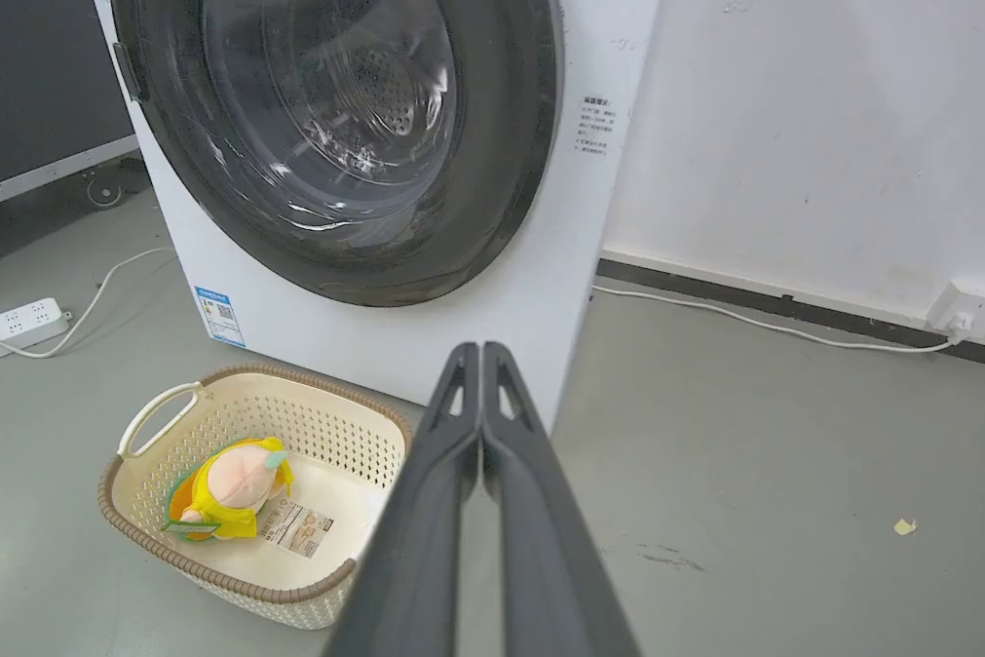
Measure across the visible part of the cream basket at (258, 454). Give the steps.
Physical size ≈ 25.9 cm
Edges: (203, 586), (294, 370)
Size in pixels = sqrt((294 - 203)^2 + (586 - 370)^2) = 234 px
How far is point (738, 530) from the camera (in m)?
0.64
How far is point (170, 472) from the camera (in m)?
0.56
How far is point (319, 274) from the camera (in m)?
0.58
